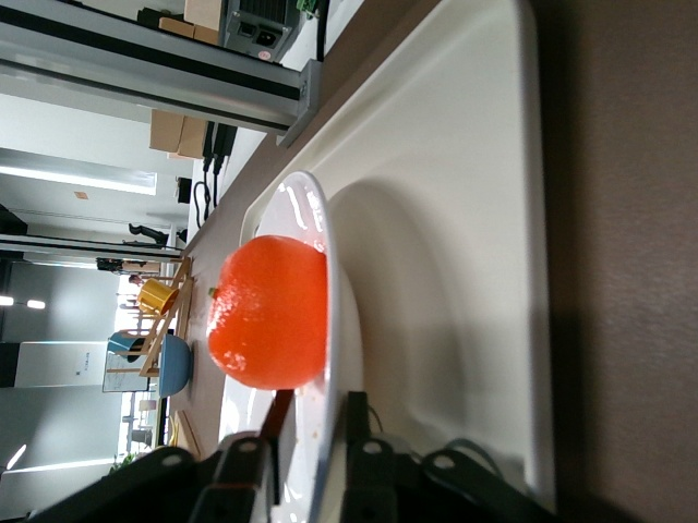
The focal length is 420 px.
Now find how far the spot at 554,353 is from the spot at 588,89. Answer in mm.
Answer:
My estimate is 70 millimeters.
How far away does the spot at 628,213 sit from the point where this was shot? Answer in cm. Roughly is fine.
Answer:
The depth is 10 centimeters.
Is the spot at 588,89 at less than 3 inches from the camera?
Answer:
No
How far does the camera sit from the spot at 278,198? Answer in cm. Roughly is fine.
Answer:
About 24 centimeters from the camera.
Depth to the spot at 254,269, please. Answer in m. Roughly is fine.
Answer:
It's about 0.16 meters away.
